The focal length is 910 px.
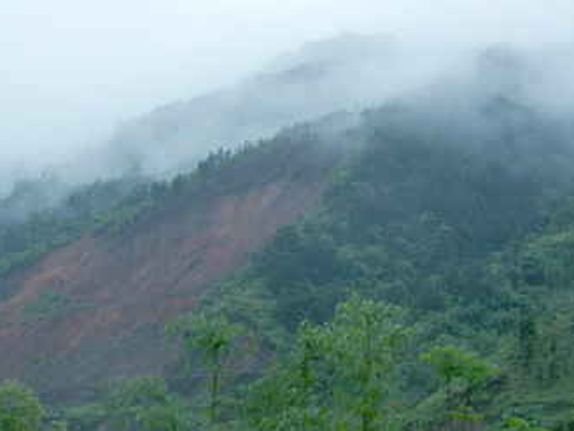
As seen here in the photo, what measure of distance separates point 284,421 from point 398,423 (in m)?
1.27

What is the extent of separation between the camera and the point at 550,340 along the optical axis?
66.3 meters

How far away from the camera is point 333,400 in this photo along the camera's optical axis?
33.2 ft

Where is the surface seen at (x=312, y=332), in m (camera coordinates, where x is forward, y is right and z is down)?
(10.49, 0.30, 1.33)

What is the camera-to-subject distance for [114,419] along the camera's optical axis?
38.8 ft

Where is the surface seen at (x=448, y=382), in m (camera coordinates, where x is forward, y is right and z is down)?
(9.03, 1.62, 1.66)

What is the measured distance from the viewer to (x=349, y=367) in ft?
31.9

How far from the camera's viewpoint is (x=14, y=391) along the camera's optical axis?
3274 cm

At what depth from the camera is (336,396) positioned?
32.9 ft

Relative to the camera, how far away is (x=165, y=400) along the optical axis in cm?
1100

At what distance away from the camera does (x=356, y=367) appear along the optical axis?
9.71 meters

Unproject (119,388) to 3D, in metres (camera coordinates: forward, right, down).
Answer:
(11.22, -2.00, 2.08)

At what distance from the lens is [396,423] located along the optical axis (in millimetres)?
9965
